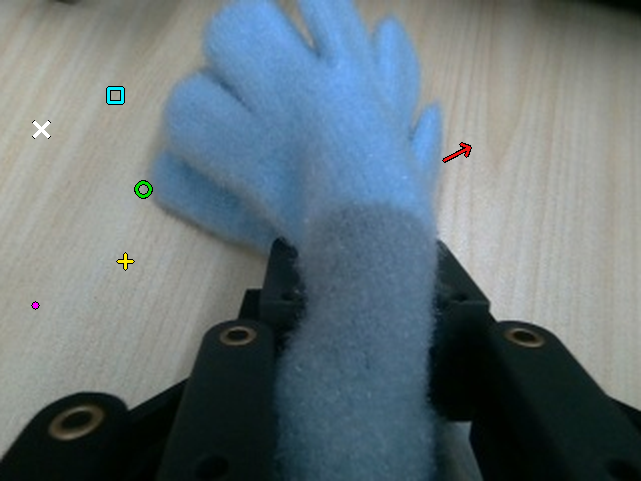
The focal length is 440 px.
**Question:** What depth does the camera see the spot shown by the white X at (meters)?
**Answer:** 0.122 m.

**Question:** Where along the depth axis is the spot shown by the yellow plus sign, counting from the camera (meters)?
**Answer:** 0.111 m.

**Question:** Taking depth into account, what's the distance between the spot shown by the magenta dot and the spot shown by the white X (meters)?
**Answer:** 0.051 m.

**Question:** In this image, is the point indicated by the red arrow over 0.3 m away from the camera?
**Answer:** No.

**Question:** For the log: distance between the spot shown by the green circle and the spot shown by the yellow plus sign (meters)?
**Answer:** 0.021 m.

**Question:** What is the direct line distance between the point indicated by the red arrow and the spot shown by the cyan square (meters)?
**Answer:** 0.110 m.

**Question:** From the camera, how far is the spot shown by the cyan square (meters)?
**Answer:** 0.129 m.

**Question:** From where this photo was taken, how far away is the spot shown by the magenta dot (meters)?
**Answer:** 0.104 m.

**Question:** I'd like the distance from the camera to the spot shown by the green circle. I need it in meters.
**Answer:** 0.119 m.

